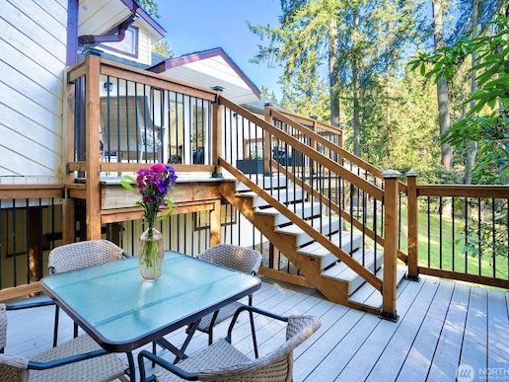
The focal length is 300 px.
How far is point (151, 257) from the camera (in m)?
1.762
